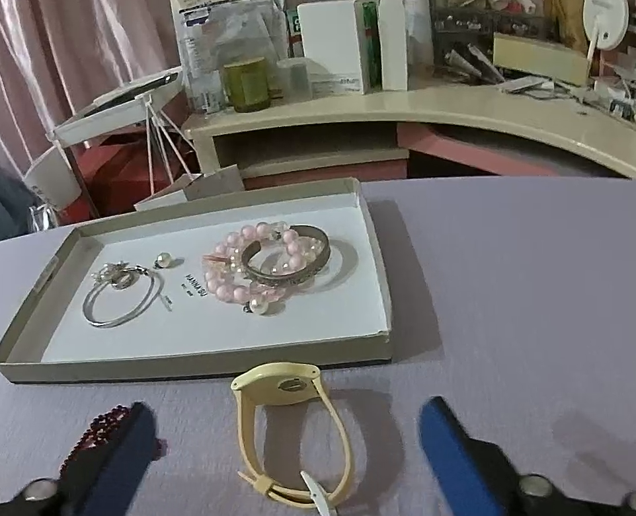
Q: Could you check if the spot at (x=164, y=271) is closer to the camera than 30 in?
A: yep
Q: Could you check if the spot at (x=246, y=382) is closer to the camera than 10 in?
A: yep
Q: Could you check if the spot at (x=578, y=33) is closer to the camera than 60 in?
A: yep
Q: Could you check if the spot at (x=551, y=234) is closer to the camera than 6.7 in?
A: nope
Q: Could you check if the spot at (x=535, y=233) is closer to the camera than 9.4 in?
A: nope
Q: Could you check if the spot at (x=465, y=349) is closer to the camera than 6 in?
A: nope
